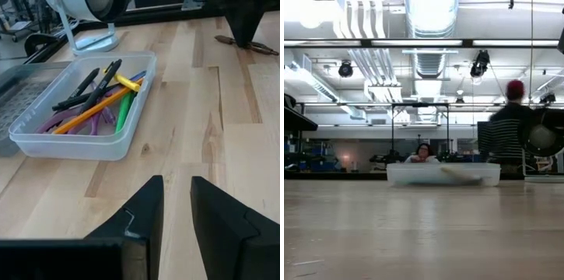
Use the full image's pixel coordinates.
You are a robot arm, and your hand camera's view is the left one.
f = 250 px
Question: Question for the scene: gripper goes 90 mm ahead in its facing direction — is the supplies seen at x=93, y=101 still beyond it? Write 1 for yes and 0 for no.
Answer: 1

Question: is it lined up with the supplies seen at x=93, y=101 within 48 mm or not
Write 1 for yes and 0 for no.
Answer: 0

